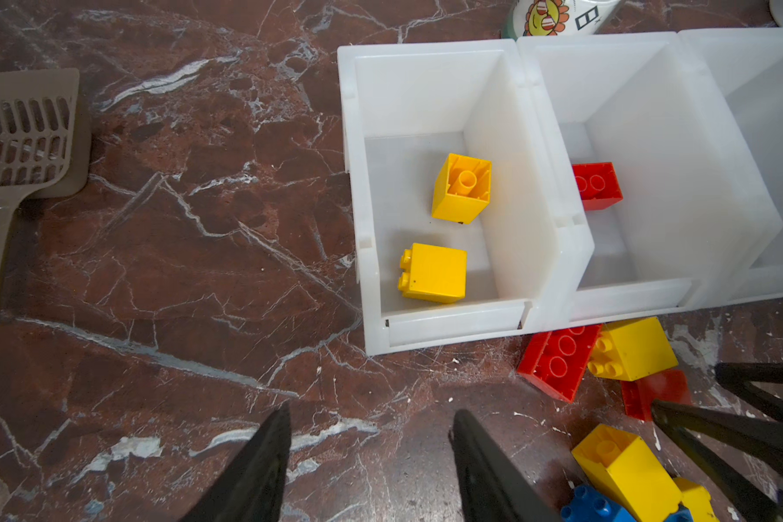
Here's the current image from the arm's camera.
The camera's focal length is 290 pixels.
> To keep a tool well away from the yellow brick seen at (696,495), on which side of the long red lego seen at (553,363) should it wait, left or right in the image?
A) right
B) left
B) left
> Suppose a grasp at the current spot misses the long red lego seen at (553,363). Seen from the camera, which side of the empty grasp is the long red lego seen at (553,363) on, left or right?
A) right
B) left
A) right
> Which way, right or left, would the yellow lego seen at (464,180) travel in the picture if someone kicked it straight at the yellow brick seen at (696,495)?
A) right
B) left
A) right
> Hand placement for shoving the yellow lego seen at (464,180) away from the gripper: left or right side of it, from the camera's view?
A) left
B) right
A) left
